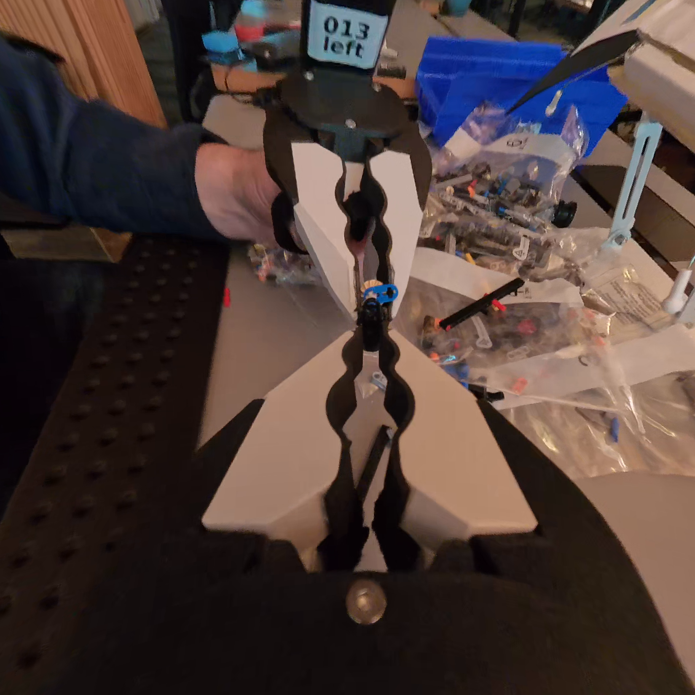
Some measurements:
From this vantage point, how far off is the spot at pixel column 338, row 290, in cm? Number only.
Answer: 15.8
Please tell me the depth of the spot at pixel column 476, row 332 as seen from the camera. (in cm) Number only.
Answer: 31.0
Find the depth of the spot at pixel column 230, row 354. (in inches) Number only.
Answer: 11.9
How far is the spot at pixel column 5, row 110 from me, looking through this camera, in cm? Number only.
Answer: 31.8
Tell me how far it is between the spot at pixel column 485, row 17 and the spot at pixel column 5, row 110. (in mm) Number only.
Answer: 1837
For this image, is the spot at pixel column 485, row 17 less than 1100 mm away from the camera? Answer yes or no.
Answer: No
